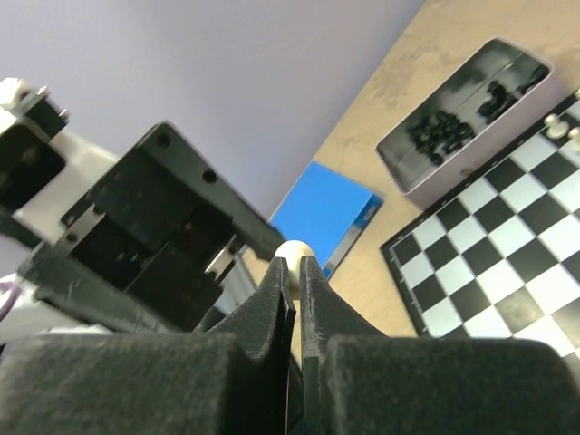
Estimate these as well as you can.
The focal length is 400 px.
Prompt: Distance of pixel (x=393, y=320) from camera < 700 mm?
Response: Yes

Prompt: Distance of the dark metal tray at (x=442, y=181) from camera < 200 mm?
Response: No

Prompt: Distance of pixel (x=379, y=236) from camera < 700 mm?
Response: Yes

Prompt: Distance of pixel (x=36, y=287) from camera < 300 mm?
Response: Yes

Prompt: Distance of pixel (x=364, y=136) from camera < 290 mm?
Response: No

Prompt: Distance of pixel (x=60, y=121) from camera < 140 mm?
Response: No

